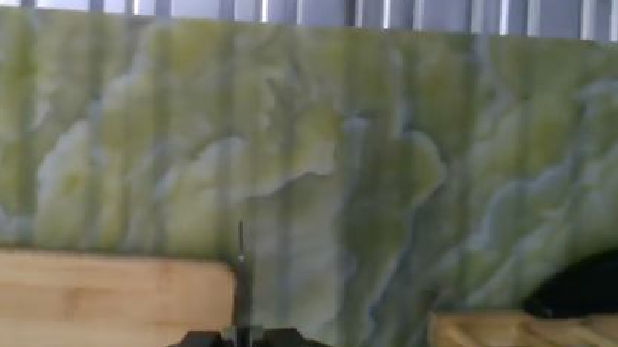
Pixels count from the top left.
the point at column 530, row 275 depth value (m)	0.46
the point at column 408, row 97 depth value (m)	0.44
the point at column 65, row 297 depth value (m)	0.38
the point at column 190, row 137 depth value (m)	0.41
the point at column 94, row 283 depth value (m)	0.39
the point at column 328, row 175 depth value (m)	0.43
